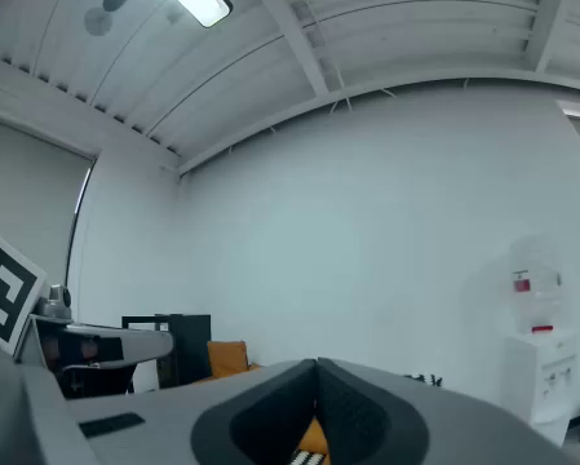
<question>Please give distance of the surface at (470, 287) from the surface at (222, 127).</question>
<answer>The 3D distance between the surface at (470, 287) and the surface at (222, 127) comes to 2.50 metres.</answer>
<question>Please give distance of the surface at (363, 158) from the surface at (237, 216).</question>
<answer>The 3D distance between the surface at (363, 158) and the surface at (237, 216) comes to 1.15 metres.</answer>
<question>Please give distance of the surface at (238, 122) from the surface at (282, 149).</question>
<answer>The 3D distance between the surface at (238, 122) and the surface at (282, 149) comes to 0.63 metres.</answer>
